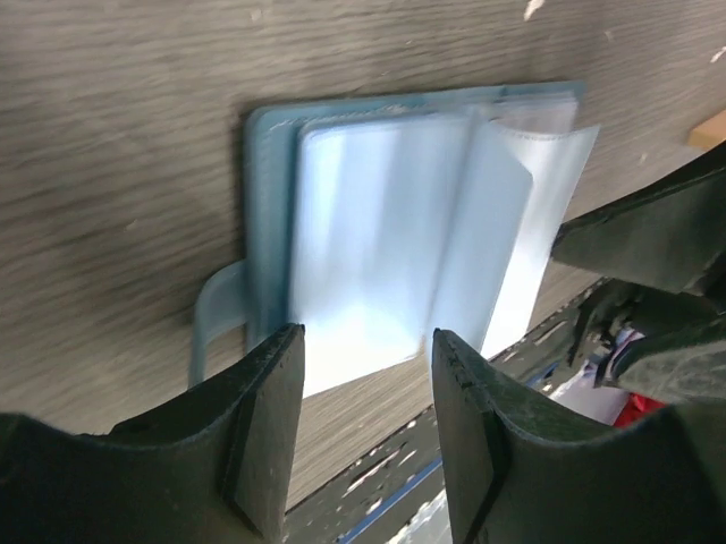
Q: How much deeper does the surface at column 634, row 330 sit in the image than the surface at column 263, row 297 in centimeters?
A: 27.6 centimeters
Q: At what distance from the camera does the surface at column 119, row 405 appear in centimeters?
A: 12.9 centimeters
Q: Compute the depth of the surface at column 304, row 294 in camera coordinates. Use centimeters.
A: 14.1 centimeters
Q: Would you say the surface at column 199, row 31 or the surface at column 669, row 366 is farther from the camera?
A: the surface at column 669, row 366
